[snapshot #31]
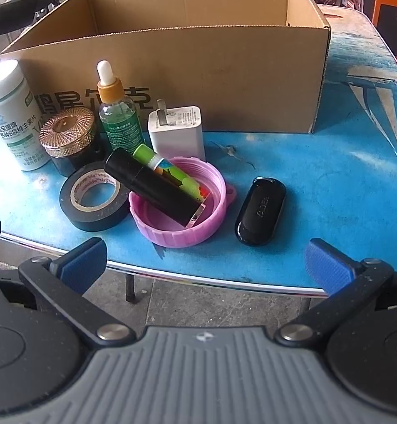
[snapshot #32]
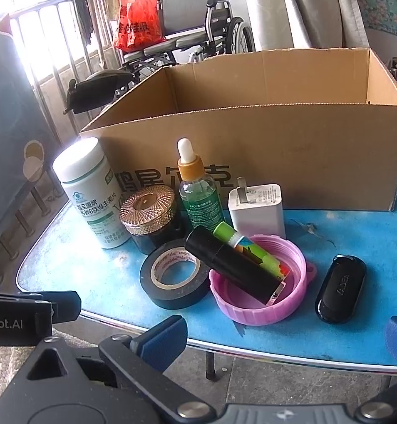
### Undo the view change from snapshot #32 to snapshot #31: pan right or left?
left

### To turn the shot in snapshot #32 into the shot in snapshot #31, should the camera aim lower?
yes

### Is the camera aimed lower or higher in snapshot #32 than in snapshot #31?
higher

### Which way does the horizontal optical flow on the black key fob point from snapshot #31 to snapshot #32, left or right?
right

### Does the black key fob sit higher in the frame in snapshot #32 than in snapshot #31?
no

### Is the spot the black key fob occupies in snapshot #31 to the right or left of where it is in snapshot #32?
left

